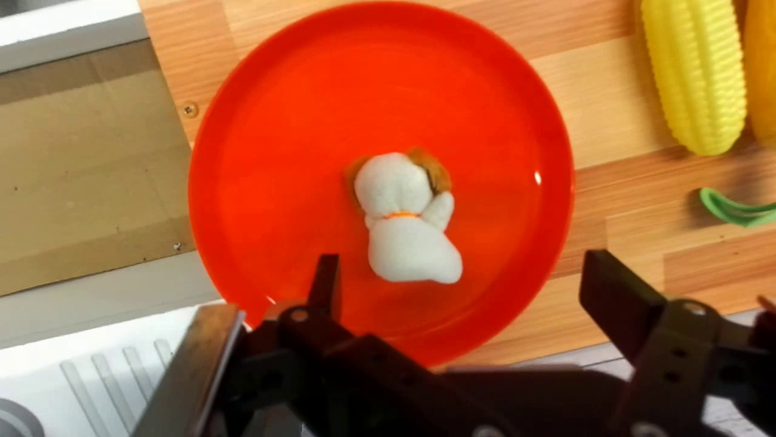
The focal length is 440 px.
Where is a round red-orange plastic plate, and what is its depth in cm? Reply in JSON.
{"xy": [384, 77], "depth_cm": 21.7}
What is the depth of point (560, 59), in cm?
22.0
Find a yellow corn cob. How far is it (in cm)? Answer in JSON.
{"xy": [691, 28], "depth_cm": 19.1}
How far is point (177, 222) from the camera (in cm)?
34.3
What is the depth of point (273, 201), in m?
0.234
